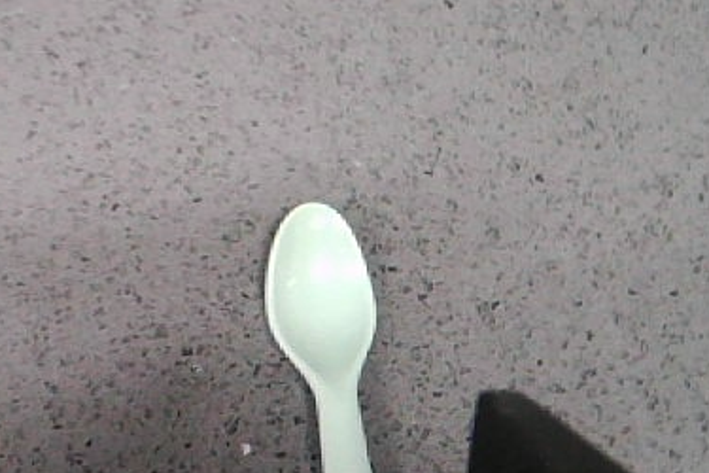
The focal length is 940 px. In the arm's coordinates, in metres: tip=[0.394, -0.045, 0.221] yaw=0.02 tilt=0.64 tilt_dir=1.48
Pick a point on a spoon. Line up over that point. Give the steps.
Spoon: pixel (318, 282)
Going straight down, the gripper lands at: (168, 468)
Error right in the image ≈ 0.044 m
Error up in the image ≈ 0.054 m
Image right, in the arm's axes = (cos(yaw), sin(yaw)) = (cos(0.02), sin(0.02)) = (1.000, 0.020)
Image up, in the arm's axes = (-sin(yaw), cos(yaw)) = (-0.020, 1.000)
Move = error right × image right + error up × image up = 0.044 × (1.000, 0.020) + 0.054 × (-0.020, 1.000) = (0.043, 0.055) m
New position = tip + move = (0.394, -0.045) + (0.043, 0.055) = (0.437, 0.010) m
Distance to move = √(0.043² + 0.055²) = 0.070 m
Lined up to begin with (within 0.02 m)? 0.070 ≥ 0.02, so no
